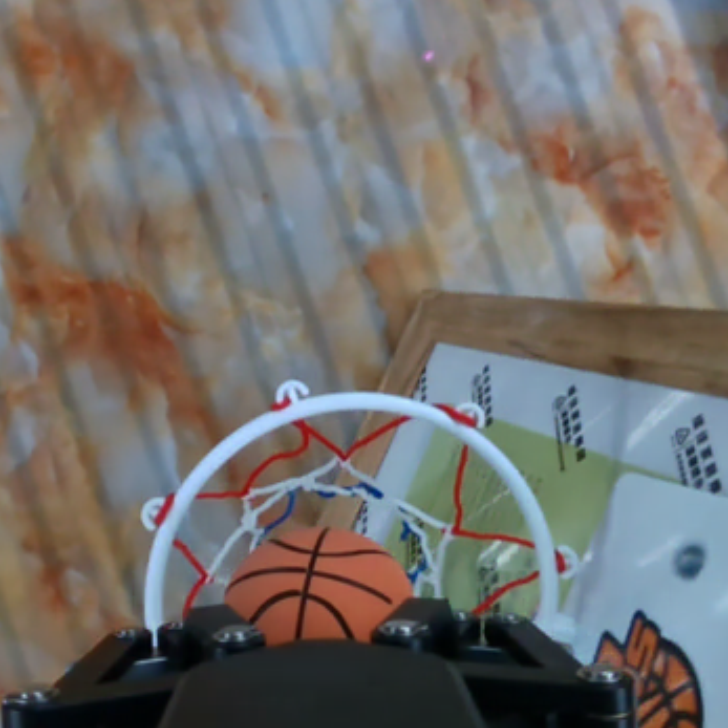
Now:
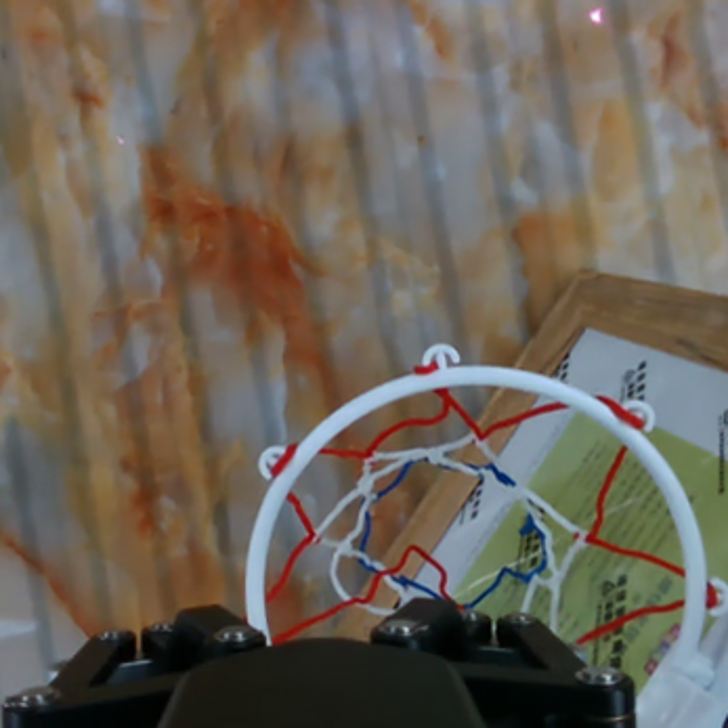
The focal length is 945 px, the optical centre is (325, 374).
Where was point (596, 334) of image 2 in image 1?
[445, 347]
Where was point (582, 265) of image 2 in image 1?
[426, 287]
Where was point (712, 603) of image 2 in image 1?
[562, 568]
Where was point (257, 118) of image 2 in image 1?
[107, 196]
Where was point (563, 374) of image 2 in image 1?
[423, 387]
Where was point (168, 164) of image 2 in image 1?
[27, 250]
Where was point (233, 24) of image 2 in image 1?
[72, 111]
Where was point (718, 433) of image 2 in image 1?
[553, 418]
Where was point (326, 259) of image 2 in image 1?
[194, 317]
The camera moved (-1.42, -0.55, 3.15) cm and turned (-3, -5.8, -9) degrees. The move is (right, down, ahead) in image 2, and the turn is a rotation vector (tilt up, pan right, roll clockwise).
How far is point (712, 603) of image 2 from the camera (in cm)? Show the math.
Same point in image 1: (562, 568)
Lens distortion: small
With the camera's turn undone = (562, 568) rotated by (3, 5.8, 9) degrees = (633, 565)
Parallax in x = 633 - 712 = -79 px
Pixels from centre = 633 - 325 = 308 px
Depth = (focal length * move right - pixels from centre * move ahead) / parallax = (945 * (-1.42) - 308 * 3.15) / (-79) = (-1341.9 - 970.2) / (-79) = -2312.1 / (-79) = 29.3 cm
